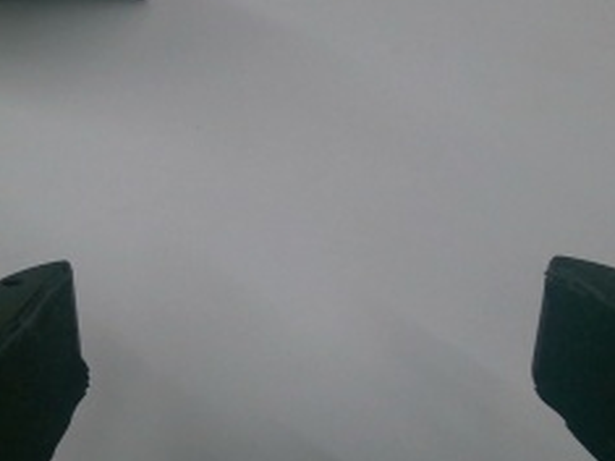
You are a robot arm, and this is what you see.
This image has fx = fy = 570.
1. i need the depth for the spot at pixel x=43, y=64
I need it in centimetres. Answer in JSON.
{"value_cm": 19.1}
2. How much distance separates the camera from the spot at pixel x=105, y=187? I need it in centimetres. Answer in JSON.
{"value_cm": 16.1}
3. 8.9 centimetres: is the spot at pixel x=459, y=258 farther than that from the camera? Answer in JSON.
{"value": true}
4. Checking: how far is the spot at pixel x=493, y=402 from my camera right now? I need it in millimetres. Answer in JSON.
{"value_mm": 148}
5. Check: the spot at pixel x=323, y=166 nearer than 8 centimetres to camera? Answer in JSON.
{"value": false}
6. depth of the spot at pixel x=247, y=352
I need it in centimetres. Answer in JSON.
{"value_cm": 13.8}
